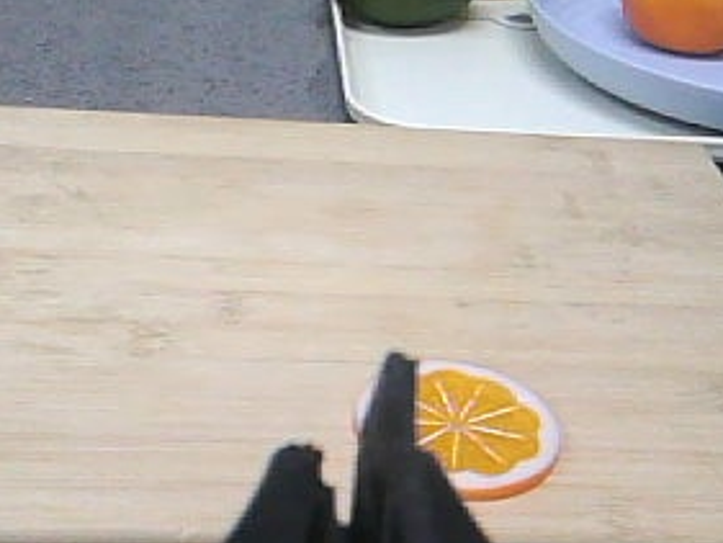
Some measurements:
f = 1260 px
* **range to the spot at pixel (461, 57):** 63.4 cm
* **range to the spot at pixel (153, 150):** 48.6 cm
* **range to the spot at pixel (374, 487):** 11.8 cm
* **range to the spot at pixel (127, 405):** 35.7 cm
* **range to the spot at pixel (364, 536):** 12.1 cm
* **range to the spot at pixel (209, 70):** 60.0 cm
